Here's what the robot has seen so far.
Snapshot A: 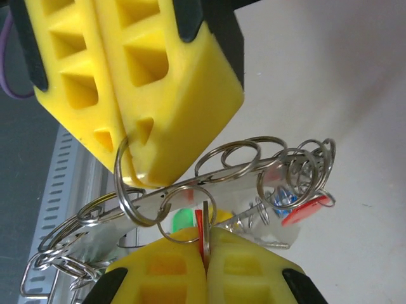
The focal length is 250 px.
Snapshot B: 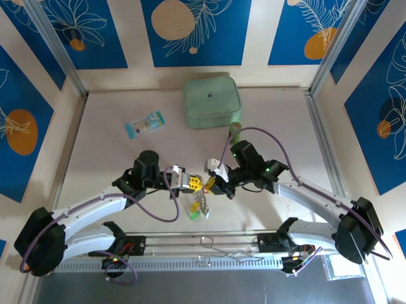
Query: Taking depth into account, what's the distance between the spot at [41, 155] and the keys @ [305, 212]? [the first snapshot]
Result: 349mm
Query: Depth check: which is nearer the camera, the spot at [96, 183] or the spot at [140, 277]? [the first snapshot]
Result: the spot at [140, 277]
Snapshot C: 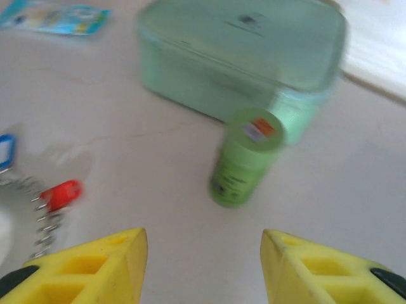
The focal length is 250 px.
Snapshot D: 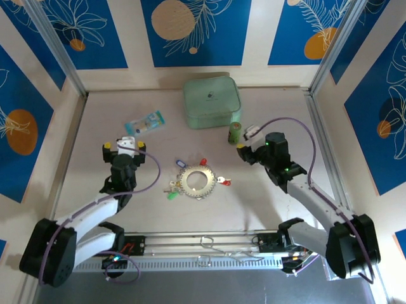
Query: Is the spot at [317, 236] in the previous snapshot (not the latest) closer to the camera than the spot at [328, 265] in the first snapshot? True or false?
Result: false
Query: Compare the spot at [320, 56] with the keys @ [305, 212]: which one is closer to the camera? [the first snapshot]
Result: the keys @ [305, 212]
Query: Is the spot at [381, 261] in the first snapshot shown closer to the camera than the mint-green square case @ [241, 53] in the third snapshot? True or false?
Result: true
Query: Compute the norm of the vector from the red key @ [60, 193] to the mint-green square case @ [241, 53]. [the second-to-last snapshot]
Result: 245mm
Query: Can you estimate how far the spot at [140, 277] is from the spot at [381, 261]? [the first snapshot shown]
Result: 228mm
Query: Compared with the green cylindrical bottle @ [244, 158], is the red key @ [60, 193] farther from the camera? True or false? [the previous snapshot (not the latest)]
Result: true
